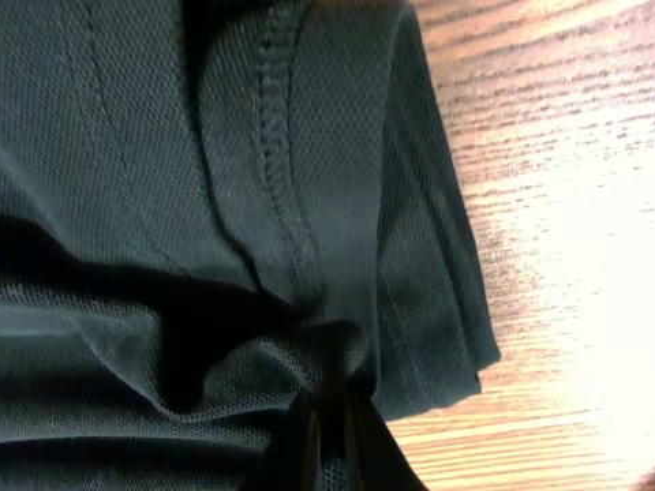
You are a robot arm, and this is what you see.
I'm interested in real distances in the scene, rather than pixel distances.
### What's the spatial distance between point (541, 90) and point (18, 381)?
15.3 cm

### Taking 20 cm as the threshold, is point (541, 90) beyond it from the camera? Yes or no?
no

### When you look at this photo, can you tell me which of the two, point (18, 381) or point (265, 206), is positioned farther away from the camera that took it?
point (18, 381)

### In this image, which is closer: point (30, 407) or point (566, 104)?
point (566, 104)

